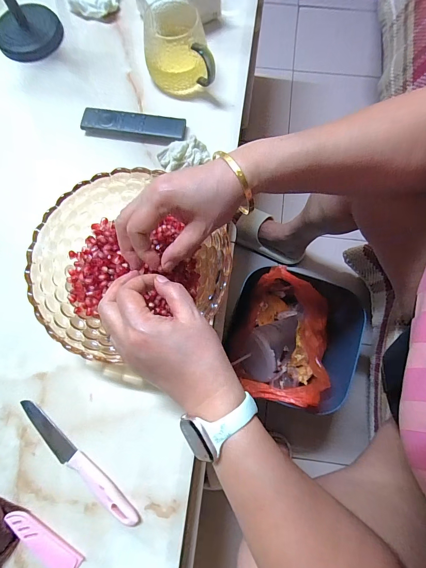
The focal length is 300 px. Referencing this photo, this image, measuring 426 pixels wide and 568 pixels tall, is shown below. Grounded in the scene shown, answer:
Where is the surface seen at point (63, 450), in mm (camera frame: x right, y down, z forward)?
(-180, 200, 357)

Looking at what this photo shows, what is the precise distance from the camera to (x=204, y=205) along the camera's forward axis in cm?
27.1

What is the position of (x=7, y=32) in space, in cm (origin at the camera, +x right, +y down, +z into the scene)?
(-34.0, -41.5, 48.9)

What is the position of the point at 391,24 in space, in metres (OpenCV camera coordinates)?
(0.452, -0.658, 0.749)

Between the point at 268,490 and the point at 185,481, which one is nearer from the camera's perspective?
the point at 268,490

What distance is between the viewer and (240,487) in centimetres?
23.2

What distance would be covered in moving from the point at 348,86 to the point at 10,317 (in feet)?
4.140

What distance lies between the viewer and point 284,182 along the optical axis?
297 mm

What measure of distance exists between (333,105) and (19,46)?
1.050m

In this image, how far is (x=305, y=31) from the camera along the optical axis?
3.911 feet

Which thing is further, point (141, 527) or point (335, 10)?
point (335, 10)

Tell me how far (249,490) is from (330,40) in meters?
1.551

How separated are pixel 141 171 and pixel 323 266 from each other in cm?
64.4

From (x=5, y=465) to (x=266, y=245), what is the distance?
0.701 metres

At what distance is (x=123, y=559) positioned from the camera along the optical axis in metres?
0.329

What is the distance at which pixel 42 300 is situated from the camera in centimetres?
34.2

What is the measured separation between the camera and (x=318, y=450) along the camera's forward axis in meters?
0.744

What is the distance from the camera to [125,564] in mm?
328

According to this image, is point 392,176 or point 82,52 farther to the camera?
point 82,52

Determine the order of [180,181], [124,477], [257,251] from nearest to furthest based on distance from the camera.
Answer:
[180,181] < [124,477] < [257,251]

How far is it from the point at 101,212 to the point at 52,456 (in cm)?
30.8

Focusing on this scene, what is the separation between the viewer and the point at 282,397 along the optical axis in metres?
0.426

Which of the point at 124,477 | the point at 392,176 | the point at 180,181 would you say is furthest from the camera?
the point at 124,477
